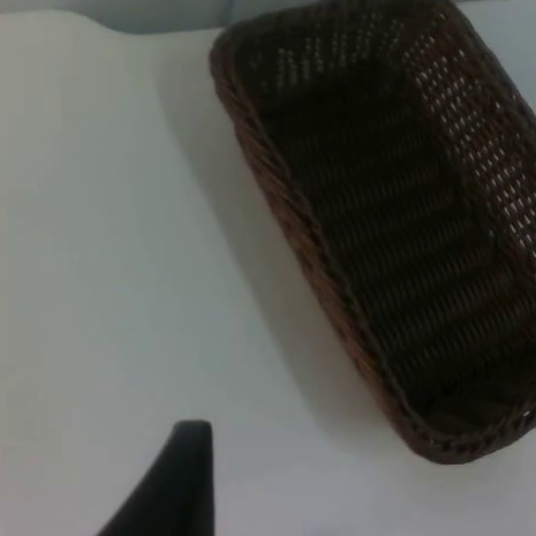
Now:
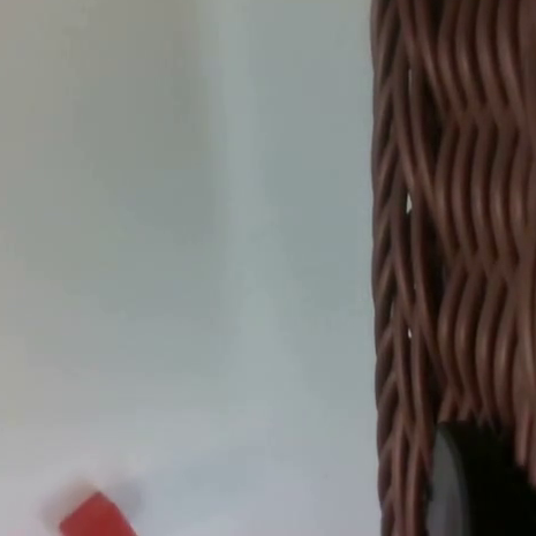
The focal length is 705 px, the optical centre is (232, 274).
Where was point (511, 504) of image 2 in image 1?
on the gripper
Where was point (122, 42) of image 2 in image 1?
[199, 154]
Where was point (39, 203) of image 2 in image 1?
[143, 292]
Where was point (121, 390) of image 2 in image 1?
[238, 458]
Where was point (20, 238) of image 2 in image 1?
[129, 324]
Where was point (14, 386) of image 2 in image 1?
[136, 460]
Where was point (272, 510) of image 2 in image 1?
out of view
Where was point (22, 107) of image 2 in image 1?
[121, 216]
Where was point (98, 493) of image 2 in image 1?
out of view
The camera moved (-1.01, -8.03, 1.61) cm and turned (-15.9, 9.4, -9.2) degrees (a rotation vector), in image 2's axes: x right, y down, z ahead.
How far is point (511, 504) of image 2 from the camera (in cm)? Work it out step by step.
In image 1: it moves with the camera, so can't triangulate
Depth ~ 11.5 cm
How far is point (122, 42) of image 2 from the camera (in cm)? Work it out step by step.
In image 1: (199, 154)
Lens distortion: small
Without the rotation = (199, 154) rotated by (15.9, -9.4, 9.2) degrees = (111, -82)
Disparity in y = -82 - 42 = -124 px
Pixels from centre = -82 - 274 = -356 px
Depth = (focal length * move down - pixels from centre * move ahead) / disparity = (705 * (-8.03) - (-356) * 1.61) / (-124) = (-5661.15 - (-573.16)) / (-124) = -5087.99 / (-124) = 41.0 cm
